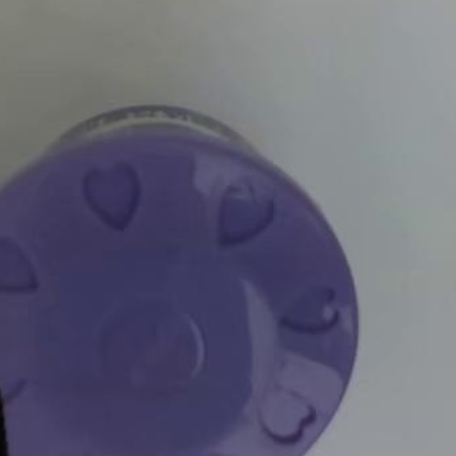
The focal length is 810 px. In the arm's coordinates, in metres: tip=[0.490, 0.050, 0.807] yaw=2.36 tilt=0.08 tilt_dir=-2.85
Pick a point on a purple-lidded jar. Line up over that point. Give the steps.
Purple-lidded jar: at (148, 334)
Going straight down, the gripper lands at: (253, 364)
Offset right in the picture ≈ -0.018 m
Offset up in the picture ≈ 0.006 m
Picture right, in the arm's axes = (cos(yaw), sin(yaw)) = (cos(2.36), sin(2.36)) = (-0.710, 0.704)
Picture up, in the arm's axes = (-sin(yaw), cos(yaw)) = (-0.704, -0.710)
Move = offset right × picture right + offset up × picture up = -0.018 × (-0.710, 0.704) + 0.006 × (-0.704, -0.710) = (0.009, -0.017) m
New position = tip + move = (0.490, 0.050) + (0.009, -0.017) = (0.499, 0.033) m
Length of the move = √(0.009² + (-0.017)²) = 0.019 m
Lined up before the move (within 0.02 m)? 0.019 < 0.02, so yes
